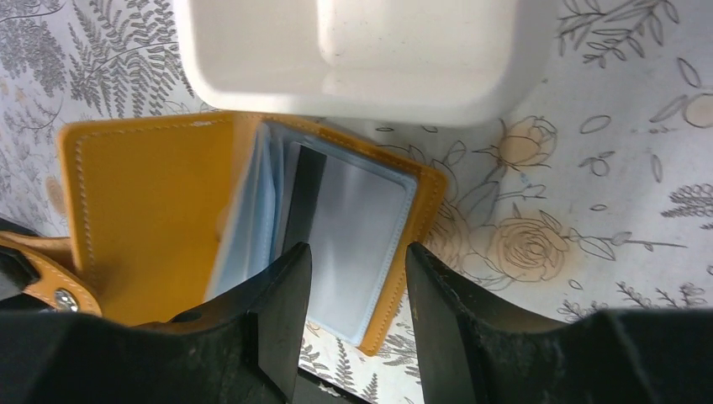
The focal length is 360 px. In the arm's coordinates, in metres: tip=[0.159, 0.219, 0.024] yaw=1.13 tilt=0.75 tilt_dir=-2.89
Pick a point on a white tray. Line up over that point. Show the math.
White tray: at (431, 62)
Where the gripper would land: (377, 236)
Gap right in the image ≈ 0.021 m
Gap up in the image ≈ 0.072 m
Image right, in the arm's axes = (cos(yaw), sin(yaw)) = (cos(1.13), sin(1.13)) = (0.427, 0.904)
Image up, in the arm's axes = (-sin(yaw), cos(yaw)) = (-0.904, 0.427)
Move = gap right * image right + gap up * image up = 0.021 * (0.427, 0.904) + 0.072 * (-0.904, 0.427) = (-0.056, 0.050) m
Goal = tip + move = (0.159, 0.219) + (-0.056, 0.050) = (0.103, 0.269) m
Length of the move = sqrt((-0.056)^2 + 0.050^2) = 0.075 m
Lined up to begin with (within 0.02 m)? 0.075 >= 0.02, so no
